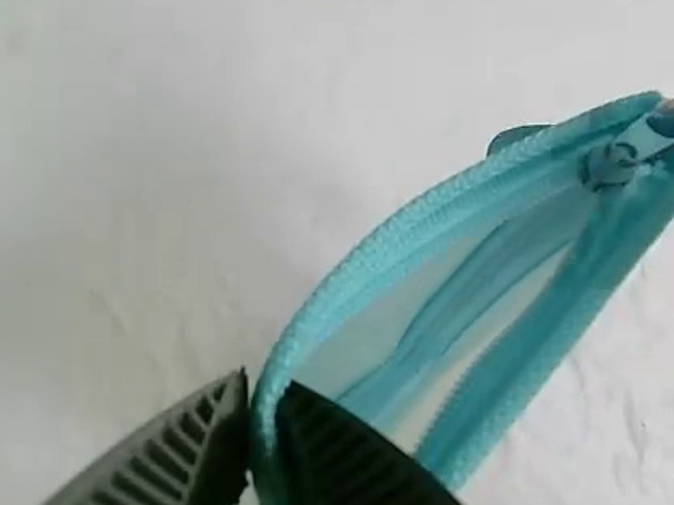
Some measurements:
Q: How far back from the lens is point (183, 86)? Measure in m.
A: About 0.386 m.
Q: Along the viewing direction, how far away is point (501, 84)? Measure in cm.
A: About 40.0 cm.
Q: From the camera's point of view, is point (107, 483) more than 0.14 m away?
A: No.
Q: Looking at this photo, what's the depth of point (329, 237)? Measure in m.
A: About 0.360 m.
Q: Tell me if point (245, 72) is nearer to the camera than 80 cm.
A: Yes.
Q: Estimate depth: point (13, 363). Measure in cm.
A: About 32.6 cm.
